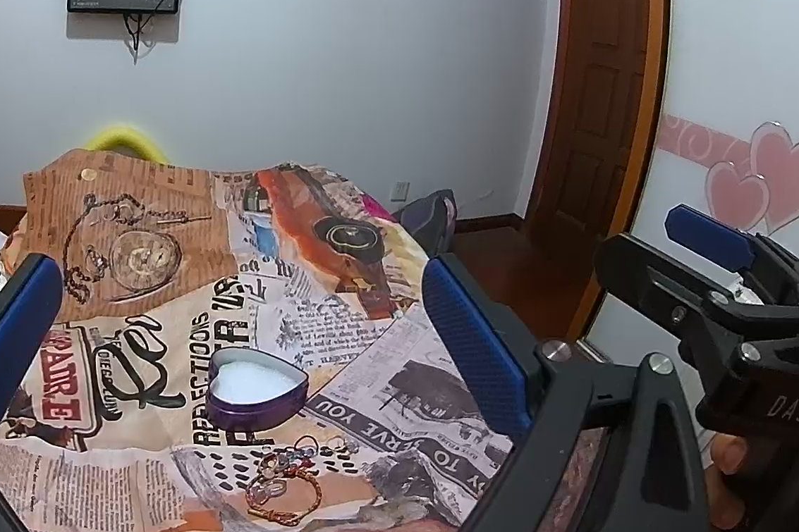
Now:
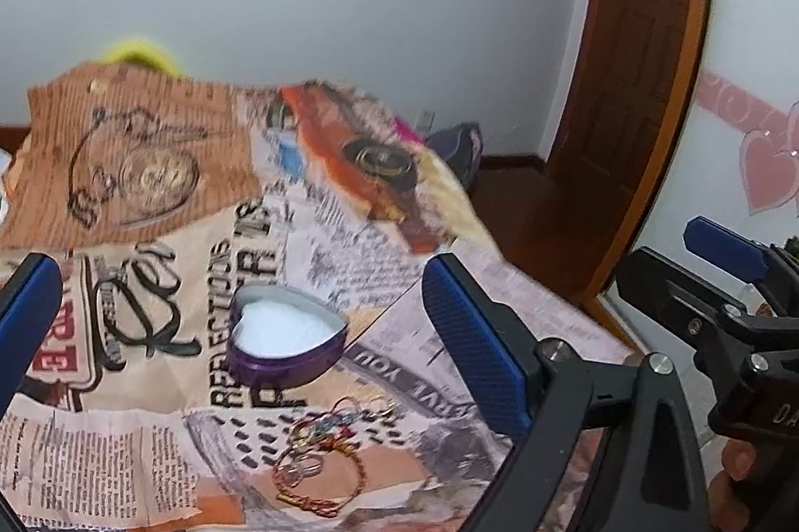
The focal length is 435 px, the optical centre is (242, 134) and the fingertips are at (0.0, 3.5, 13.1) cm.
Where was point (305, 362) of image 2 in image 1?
[273, 408]
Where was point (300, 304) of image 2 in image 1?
[269, 364]
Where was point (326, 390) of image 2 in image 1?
[290, 432]
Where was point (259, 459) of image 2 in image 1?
[233, 484]
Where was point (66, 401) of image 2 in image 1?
[73, 443]
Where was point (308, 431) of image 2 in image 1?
[274, 462]
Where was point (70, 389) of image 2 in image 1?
[76, 433]
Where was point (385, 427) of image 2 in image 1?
[341, 459]
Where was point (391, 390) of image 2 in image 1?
[346, 431]
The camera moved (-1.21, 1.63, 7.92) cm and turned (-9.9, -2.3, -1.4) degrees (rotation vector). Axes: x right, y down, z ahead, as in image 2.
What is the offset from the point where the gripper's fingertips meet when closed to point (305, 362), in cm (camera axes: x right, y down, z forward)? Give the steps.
In image 1: (273, 408)
Lens distortion: too large to triangulate
Estimated depth ≈ 28.5 cm
Right of the camera ≈ 4.6 cm
Down from the camera ≈ 16.7 cm
From the fingertips = (right, down, depth) − fingertips = (4.6, 16.7, 28.5) − (0.0, 3.5, 13.1) = (4.6, 13.2, 15.4) cm
Between the fingers? no
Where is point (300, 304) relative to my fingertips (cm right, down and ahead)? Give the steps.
In image 1: (269, 364)
Lens distortion: too large to triangulate
Estimated depth ≈ 35.5 cm
Right of the camera ≈ 5.0 cm
Down from the camera ≈ 14.8 cm
From the fingertips = (right, down, depth) − fingertips = (5.0, 14.8, 35.5) − (0.0, 3.5, 13.1) = (5.0, 11.3, 22.4) cm
Between the fingers? no
